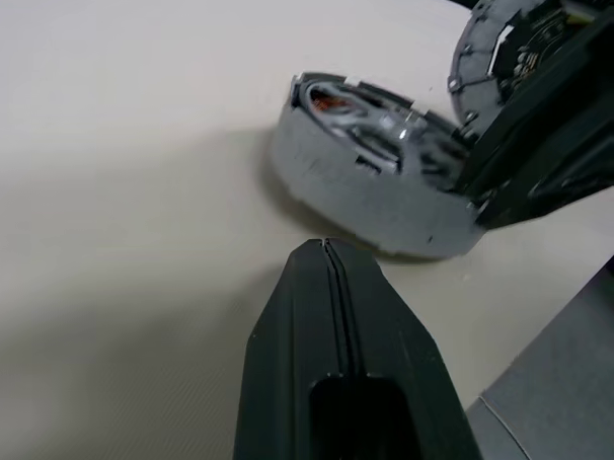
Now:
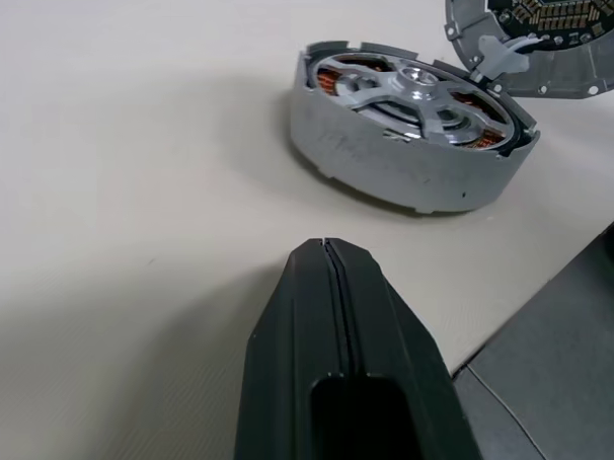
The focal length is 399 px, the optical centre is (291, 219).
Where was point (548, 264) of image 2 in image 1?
[526, 321]
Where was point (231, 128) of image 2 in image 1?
[217, 176]
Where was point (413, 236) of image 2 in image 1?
hidden
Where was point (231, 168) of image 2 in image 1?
[214, 222]
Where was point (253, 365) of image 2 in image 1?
on the gripper
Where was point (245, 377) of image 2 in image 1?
on the gripper
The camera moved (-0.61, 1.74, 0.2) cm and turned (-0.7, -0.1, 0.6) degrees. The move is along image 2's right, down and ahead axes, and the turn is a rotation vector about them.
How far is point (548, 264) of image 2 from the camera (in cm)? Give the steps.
Same point in image 1: (526, 321)
Lens distortion: small
Without the rotation = (526, 321) rotated by (0.7, 0.1, -0.6) degrees = (527, 313)
Parallax in y = 313 − 264 = 49 px
Pixels from centre = 313 − 219 = 94 px
Depth = (focal length × move down − pixels from centre × move ahead) ÷ parallax = (399 × 1.74 − 94 × 0.2) ÷ 49 = (694.26 − 18.8) ÷ 49 = 675.46 ÷ 49 = 13.8 cm
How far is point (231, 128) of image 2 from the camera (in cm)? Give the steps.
Same point in image 1: (217, 176)
Lens distortion: small
Without the rotation = (217, 176) rotated by (0.7, 0.1, -0.6) degrees = (217, 172)
Parallax in y = 172 − 128 = 44 px
Pixels from centre = 172 − 219 = -47 px
Depth = (focal length × move down − pixels from centre × move ahead) ÷ parallax = (399 × 1.74 − (-47) × 0.2) ÷ 44 = (694.26 − (-9.4)) ÷ 44 = 703.66 ÷ 44 = 16.0 cm
